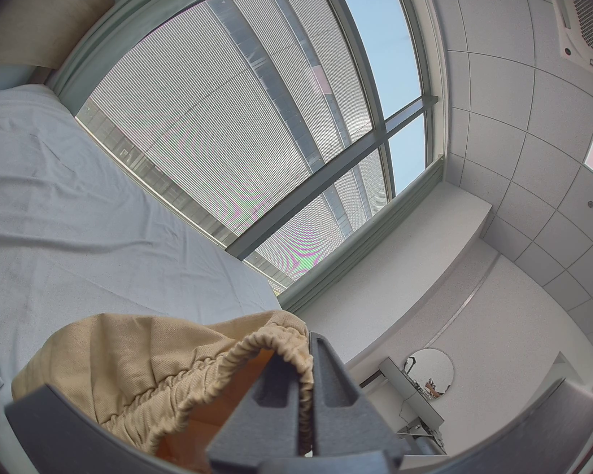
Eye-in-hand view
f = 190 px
distance camera to the surface at (451, 289) = 6.5 ft
range to the surface at (344, 154) = 4.8 ft
depth to the surface at (413, 282) = 5.6 ft
the surface at (302, 181) distance from viewpoint = 4.8 ft
the surface at (451, 371) camera depth = 4.9 ft
nearer item, the surface at (369, 153) vs the surface at (430, 205) = The surface at (369, 153)
